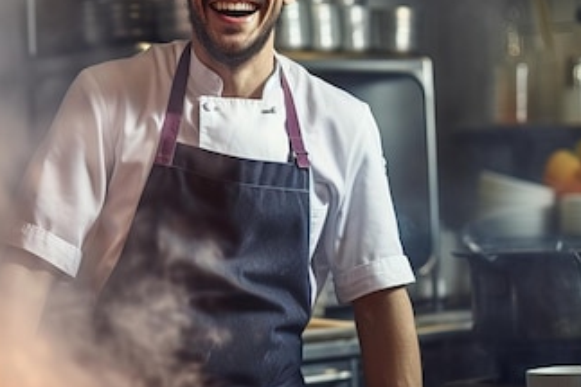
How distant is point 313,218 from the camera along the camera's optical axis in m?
3.02

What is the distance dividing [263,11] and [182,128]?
0.29m

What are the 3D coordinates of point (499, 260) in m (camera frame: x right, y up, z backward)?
(0.44, -0.14, -3.42)

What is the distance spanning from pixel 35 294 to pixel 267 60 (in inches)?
24.1

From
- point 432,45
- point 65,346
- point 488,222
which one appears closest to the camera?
point 65,346

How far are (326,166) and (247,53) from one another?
0.92 ft

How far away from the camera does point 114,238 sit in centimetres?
292

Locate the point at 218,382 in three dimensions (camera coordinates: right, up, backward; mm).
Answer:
(-127, -334, -2846)

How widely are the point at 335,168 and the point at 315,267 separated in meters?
0.21

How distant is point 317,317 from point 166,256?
2.04 meters

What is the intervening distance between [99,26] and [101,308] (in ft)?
5.88

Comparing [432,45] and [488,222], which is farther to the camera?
[432,45]

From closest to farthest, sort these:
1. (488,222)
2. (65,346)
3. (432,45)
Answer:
(65,346) → (488,222) → (432,45)

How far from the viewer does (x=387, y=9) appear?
17.1 feet

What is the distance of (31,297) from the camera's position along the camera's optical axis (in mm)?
2786

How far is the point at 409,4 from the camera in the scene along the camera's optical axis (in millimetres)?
5946

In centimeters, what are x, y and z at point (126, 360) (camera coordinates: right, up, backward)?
(-29, -30, -286)

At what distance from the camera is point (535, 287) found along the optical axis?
11.0 feet

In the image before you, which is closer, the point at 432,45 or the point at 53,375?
the point at 53,375

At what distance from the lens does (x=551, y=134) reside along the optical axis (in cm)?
570

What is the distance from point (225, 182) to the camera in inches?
117

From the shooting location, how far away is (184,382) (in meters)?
2.83

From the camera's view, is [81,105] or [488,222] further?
[488,222]
